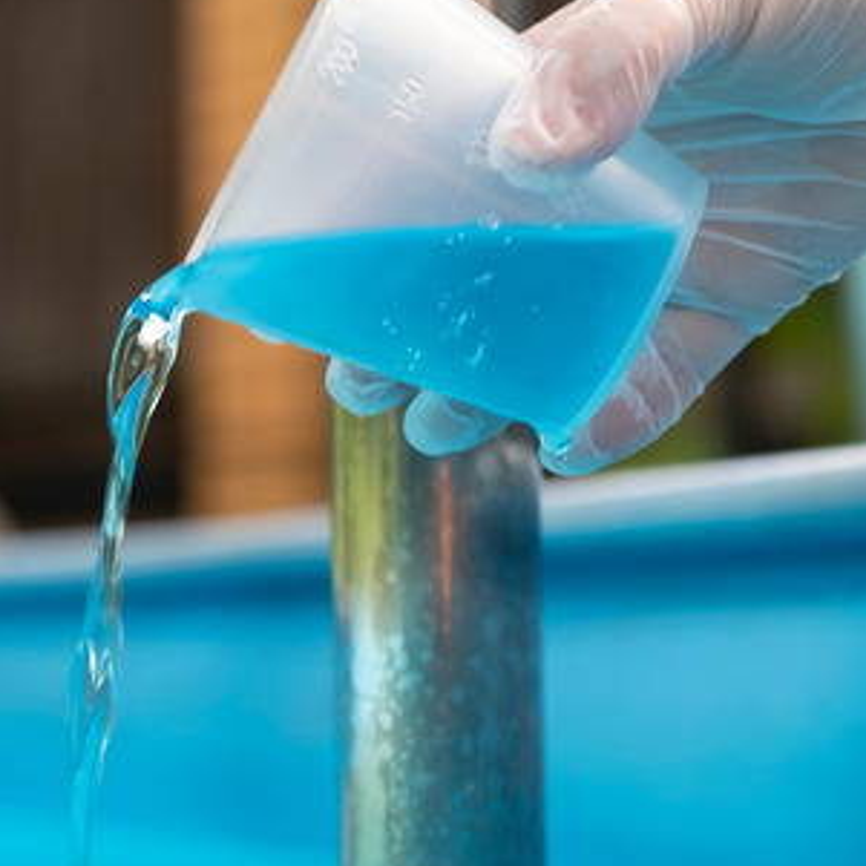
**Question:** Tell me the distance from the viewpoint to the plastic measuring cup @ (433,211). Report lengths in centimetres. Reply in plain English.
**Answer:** The distance between the camera and the plastic measuring cup @ (433,211) comes out to 67.4 cm.

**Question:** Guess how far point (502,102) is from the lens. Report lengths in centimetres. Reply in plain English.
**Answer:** From the lens, point (502,102) is about 67.6 cm away.

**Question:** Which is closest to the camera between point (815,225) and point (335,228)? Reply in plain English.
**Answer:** Checking point (815,225) against point (335,228), the one with less depth is point (335,228).

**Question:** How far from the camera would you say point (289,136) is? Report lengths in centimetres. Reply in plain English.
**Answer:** From where the picture was taken, point (289,136) is about 66.6 cm away.

